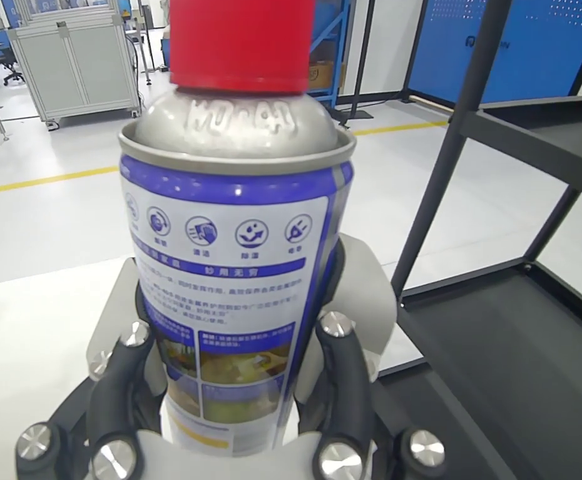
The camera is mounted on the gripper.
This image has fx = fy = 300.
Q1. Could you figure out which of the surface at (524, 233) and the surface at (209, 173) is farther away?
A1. surface at (524, 233)

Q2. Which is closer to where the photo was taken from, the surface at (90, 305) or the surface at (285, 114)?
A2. surface at (285, 114)

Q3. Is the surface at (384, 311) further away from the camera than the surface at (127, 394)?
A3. yes

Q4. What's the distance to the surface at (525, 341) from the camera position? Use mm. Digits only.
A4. 558

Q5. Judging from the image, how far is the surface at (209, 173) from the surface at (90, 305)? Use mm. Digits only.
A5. 312

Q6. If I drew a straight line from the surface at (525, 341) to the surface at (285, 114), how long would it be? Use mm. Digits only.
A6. 677

